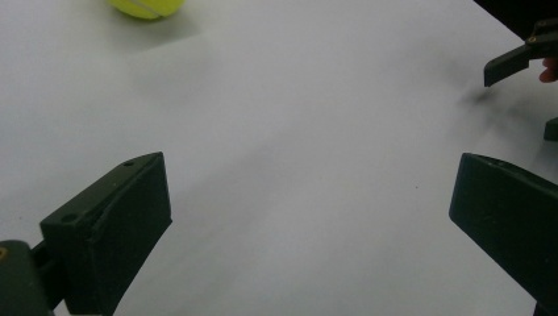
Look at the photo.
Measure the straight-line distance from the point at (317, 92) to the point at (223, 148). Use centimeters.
The distance of the point at (317, 92) from the point at (223, 148) is about 9.5 centimeters.

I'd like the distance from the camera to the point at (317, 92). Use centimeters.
Relative to the camera, the point at (317, 92) sits at a depth of 23.3 centimeters.

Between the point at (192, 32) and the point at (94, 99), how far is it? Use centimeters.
Measured in 3D, the distance from the point at (94, 99) to the point at (192, 32) is 9.2 centimeters.

